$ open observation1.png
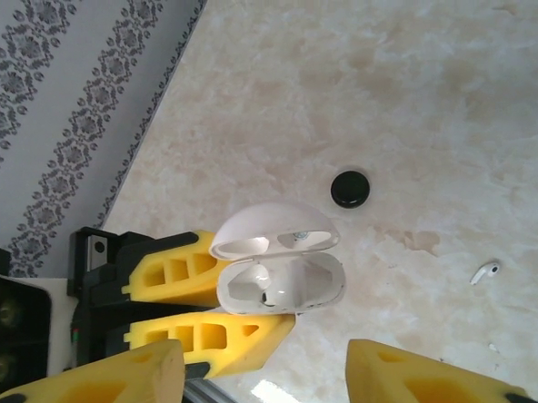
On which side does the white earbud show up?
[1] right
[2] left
[1] right
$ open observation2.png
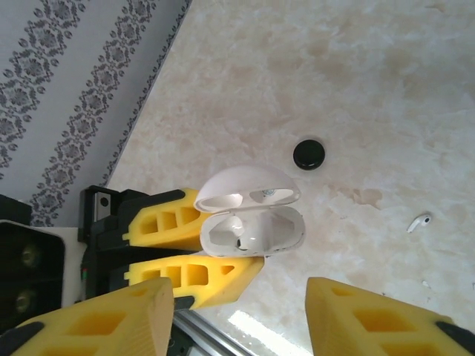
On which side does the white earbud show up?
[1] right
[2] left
[1] right
